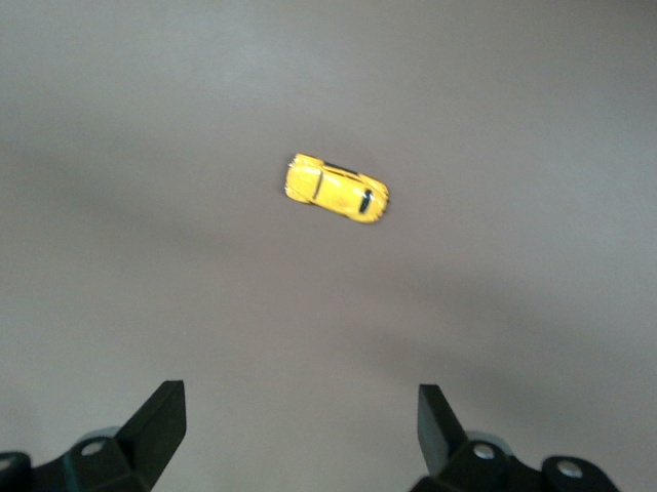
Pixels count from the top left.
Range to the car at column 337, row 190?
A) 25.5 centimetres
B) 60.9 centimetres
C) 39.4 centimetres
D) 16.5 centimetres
C
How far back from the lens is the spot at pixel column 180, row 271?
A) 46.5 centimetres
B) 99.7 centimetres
A
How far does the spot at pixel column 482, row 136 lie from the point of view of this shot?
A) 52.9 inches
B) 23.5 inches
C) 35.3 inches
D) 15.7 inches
D
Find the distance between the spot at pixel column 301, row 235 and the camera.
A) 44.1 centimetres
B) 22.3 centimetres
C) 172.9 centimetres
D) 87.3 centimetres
A
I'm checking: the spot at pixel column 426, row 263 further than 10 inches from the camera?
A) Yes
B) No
A
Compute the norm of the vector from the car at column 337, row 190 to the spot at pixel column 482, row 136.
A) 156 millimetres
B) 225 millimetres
A
